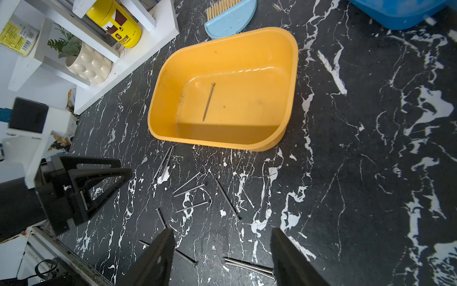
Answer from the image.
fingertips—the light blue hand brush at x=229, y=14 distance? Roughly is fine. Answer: 42 centimeters.
